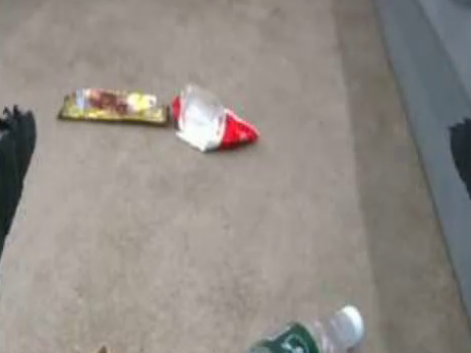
In terms of distance to the camera, between the red-and-white packet and the green label the larger belongs to the red-and-white packet.
Lengthwise, the red-and-white packet comes in at around 0.135 metres.
